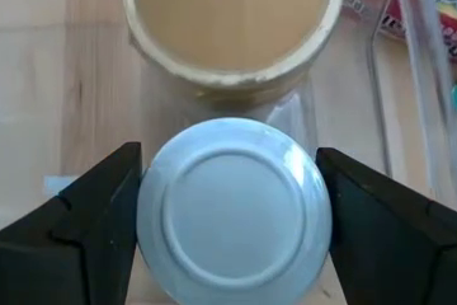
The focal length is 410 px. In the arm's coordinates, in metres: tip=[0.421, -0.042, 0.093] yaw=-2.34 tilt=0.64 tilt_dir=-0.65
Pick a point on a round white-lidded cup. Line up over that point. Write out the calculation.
Round white-lidded cup: at (235, 216)
Where the gripper would land: (231, 163)
Offset right in the image ≈ 0.000 m
Offset up in the image ≈ -0.013 m
Image right, in the arm's axes = (cos(yaw), sin(yaw)) = (cos(-2.34), sin(-2.34)) = (-0.696, -0.718)
Image up, in the arm's axes = (-sin(yaw), cos(yaw)) = (0.718, -0.696)
Move = offset right · image right + offset up · image up = 0.000 · (-0.696, -0.718) + (-0.013) · (0.718, -0.696) = (-0.009, 0.009) m
Goal = tip + move = (0.421, -0.042) + (-0.009, 0.009) = (0.412, -0.033) m
Length of the move = √((-0.009)² + 0.009²) = 0.013 m
Lined up to begin with (within 0.02 m)? 0.013 < 0.02, so yes
